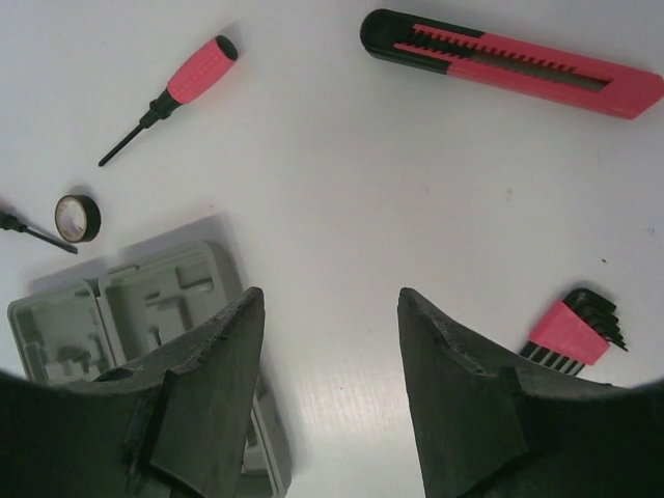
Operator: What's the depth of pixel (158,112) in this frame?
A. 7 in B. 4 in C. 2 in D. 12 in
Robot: D
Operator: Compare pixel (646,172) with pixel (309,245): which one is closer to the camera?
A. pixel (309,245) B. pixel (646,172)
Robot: B
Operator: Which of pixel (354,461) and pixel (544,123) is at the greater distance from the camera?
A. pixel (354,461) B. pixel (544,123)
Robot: A
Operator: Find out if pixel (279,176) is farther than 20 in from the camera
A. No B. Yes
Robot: A
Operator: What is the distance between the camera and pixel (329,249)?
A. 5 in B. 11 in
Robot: B
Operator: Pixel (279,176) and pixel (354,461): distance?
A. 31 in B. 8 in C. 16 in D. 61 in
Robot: B
